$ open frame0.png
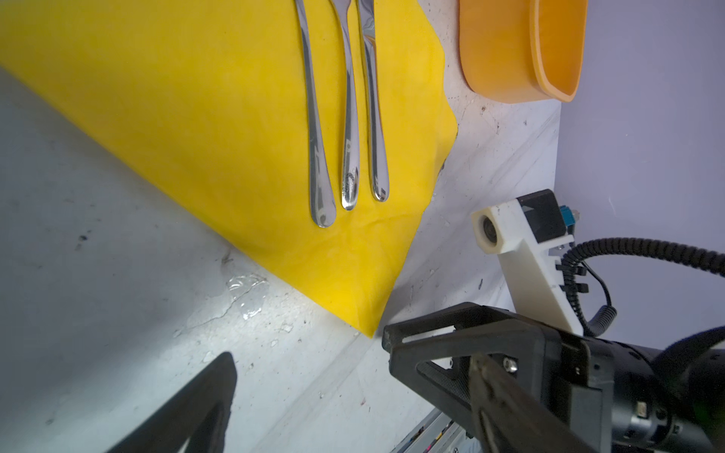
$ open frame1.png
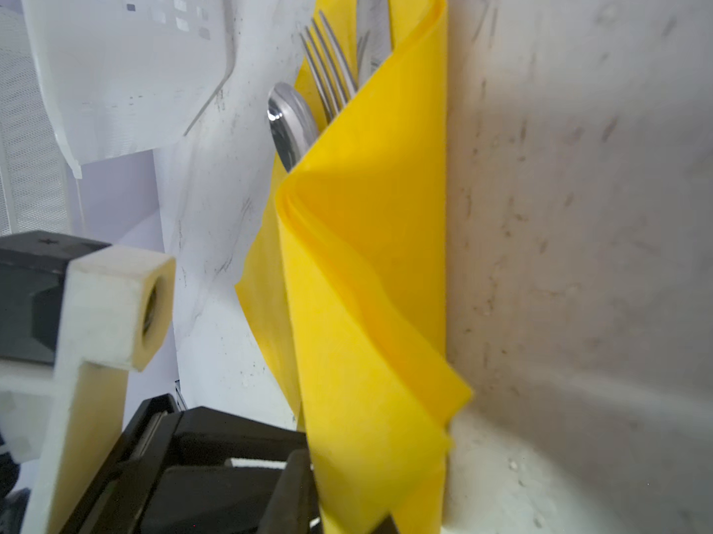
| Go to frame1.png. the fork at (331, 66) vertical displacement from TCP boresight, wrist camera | up 3.8 inches |
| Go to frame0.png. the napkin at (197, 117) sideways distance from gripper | left 2.6 inches |
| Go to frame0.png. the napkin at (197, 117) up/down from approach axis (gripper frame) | up 3.0 inches |
